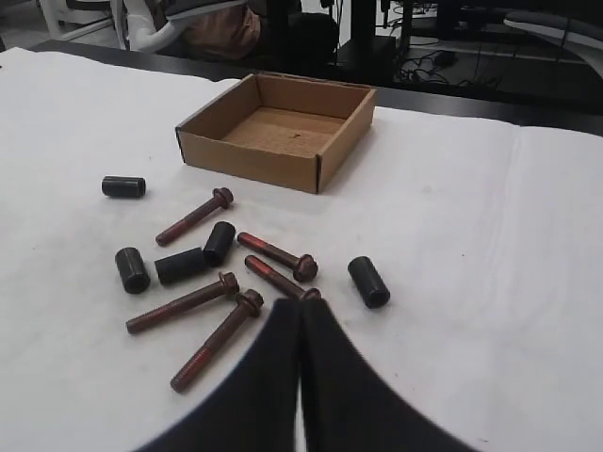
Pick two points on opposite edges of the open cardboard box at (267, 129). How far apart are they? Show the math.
Actual size ≈ 17.3 cm
Edge pixels: (186, 118), (358, 142)
Size in pixels = √((358 - 186)² + (142 - 118)²) = 174 px
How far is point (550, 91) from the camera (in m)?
2.064
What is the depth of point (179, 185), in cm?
43.7
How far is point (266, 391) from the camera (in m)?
0.075
